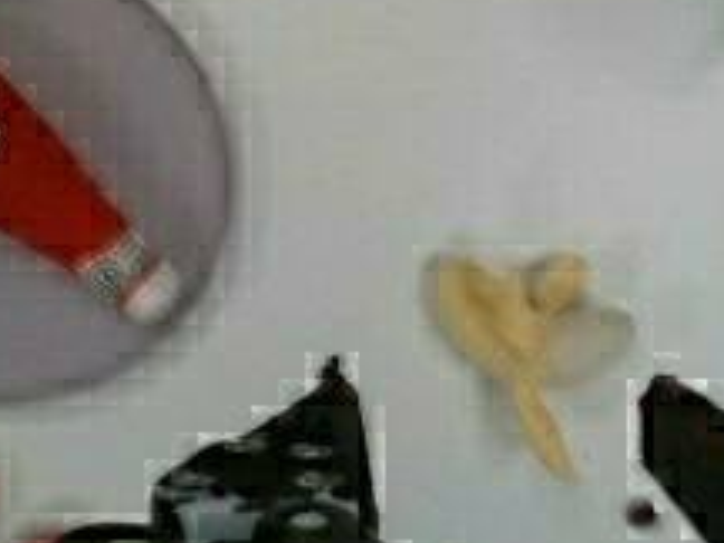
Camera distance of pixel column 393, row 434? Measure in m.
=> 0.58 m
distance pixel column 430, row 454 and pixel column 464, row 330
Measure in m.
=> 0.07 m
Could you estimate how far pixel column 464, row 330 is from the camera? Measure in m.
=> 0.57 m
